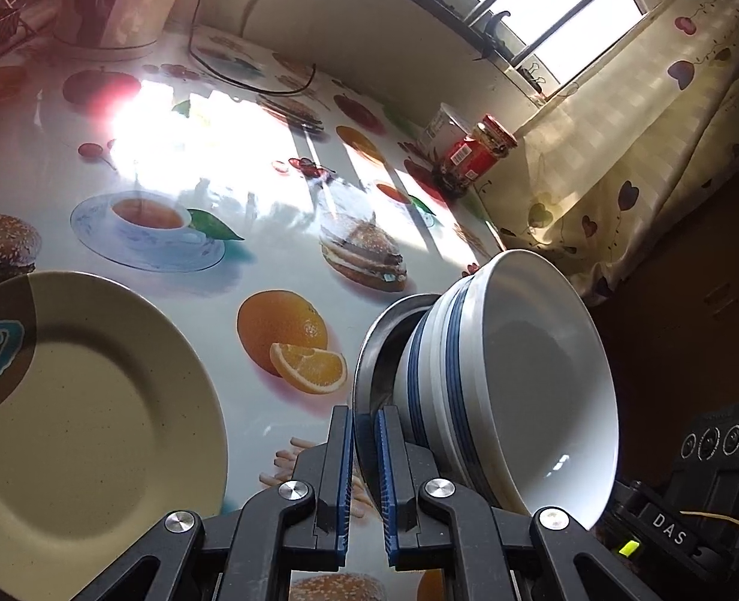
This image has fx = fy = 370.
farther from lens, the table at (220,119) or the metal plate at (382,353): the table
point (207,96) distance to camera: 31.6 cm
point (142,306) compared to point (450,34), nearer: point (142,306)
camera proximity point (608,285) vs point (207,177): point (207,177)
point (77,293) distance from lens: 12.8 cm
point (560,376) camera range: 15.4 cm
